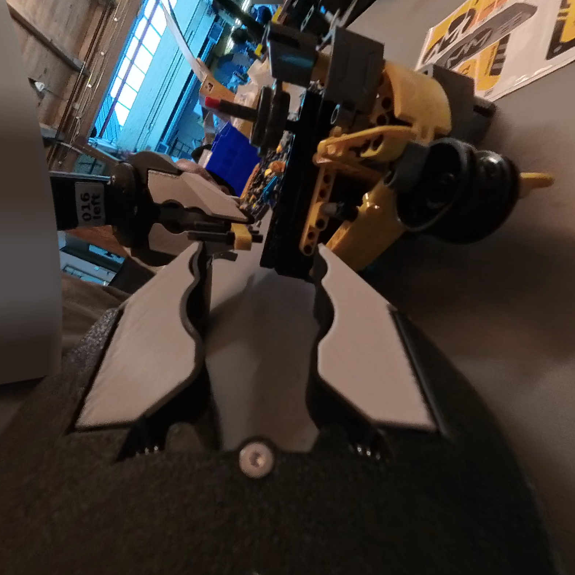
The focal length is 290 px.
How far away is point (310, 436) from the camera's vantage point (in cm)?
18.2

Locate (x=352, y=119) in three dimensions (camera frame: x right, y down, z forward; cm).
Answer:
(2.8, -7.4, 12.8)

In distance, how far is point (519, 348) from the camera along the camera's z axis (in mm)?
115

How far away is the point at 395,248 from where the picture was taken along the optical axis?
7.35 inches

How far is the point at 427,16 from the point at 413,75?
0.236 meters

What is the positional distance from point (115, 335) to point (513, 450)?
13.0 cm

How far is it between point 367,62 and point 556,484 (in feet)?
0.535

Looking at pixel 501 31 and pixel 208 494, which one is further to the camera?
pixel 501 31

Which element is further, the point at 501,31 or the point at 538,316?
the point at 501,31

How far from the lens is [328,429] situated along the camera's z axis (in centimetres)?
6.4

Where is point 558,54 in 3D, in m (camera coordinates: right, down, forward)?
(0.130, -0.113, 0.148)

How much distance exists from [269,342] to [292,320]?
1.46 inches

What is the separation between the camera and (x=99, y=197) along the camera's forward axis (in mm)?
244

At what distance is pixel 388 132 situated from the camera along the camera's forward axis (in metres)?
0.088

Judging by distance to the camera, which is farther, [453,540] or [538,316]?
[538,316]

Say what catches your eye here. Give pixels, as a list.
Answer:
- model (348,135)

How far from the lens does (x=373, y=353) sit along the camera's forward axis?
0.265 ft

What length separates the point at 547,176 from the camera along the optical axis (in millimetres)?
98
